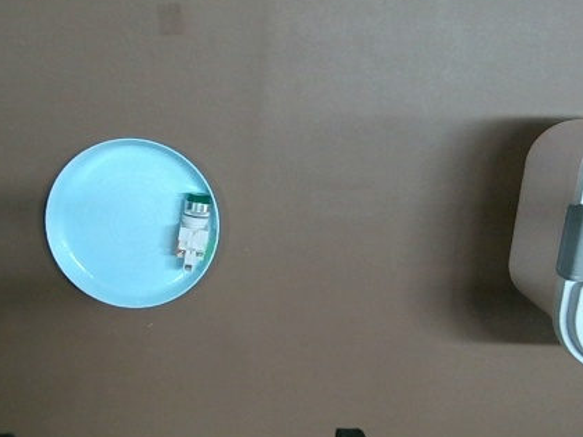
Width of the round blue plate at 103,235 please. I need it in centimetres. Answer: ~18.8 centimetres
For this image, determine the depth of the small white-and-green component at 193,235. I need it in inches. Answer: ~22.0 inches
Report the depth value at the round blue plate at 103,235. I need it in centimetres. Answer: ~59.0 centimetres
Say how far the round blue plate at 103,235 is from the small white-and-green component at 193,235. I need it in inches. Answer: ~4.1 inches
